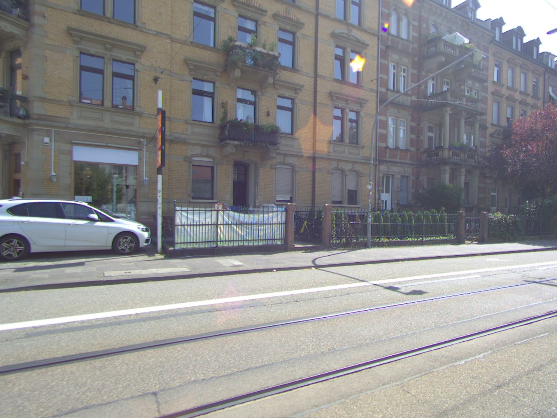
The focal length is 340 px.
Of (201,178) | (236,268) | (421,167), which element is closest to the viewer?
(236,268)

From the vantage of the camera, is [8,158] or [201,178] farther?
[201,178]

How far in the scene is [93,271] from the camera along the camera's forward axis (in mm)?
7655

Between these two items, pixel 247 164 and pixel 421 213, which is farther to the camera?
pixel 247 164

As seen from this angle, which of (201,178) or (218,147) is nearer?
(218,147)

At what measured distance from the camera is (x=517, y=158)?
21.8 m

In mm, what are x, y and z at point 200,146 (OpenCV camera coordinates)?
(-3778, -2896, 16734)

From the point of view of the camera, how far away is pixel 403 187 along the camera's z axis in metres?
24.0

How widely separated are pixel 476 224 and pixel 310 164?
9534mm

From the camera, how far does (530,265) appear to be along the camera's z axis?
9870mm

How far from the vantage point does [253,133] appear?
17.0 m

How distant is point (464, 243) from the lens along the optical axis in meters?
15.7

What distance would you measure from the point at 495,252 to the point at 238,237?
10541mm

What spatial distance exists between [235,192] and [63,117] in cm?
852

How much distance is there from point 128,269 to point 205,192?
9598 mm

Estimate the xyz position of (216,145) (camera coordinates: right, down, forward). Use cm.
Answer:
(-308, -302, 1713)

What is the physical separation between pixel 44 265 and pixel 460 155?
24.3 metres

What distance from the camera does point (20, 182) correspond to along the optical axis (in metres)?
16.0

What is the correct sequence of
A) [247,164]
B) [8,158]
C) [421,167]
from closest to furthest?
[8,158], [247,164], [421,167]

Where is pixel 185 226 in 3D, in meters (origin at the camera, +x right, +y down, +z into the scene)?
(-2.85, 0.53, 10.54)

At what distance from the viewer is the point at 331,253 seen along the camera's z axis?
1121cm

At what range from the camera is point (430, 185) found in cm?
2029

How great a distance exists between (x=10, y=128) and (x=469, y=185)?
87.2ft
